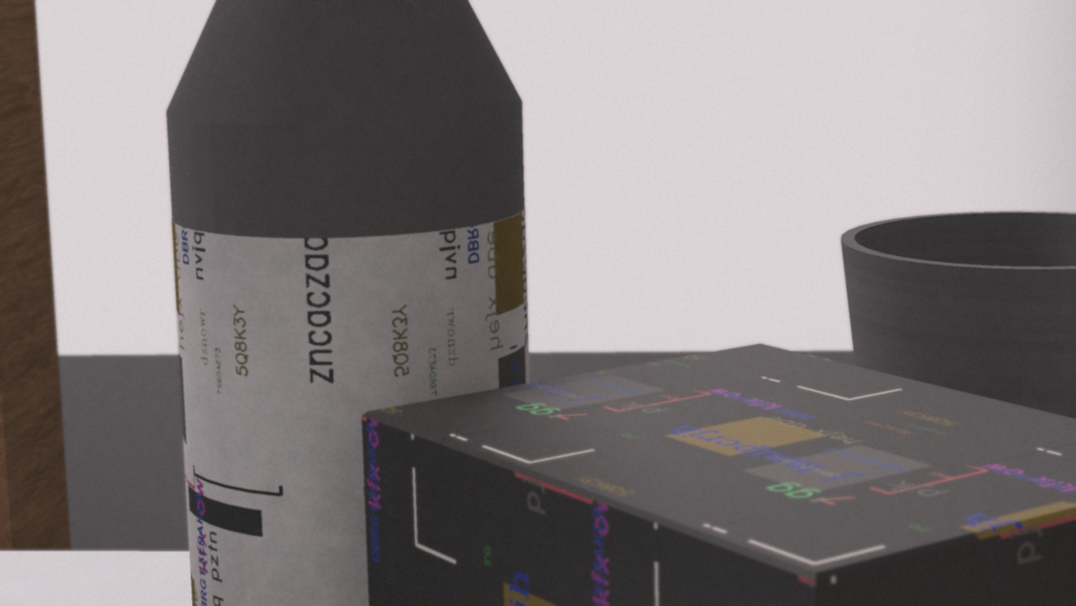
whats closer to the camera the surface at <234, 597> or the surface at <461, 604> The surface at <461, 604> is the nearer one.
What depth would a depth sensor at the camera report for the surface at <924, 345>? Roughly 45.4 centimeters from the viewpoint.
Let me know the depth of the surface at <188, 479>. Its depth is about 41.6 centimeters.
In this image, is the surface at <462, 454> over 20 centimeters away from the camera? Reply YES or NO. YES
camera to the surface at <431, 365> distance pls Its depth is about 39.4 centimeters.
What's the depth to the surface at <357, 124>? I'd estimate 38.2 centimeters.
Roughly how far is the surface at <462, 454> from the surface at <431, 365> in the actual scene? Around 5.2 centimeters, point to point.
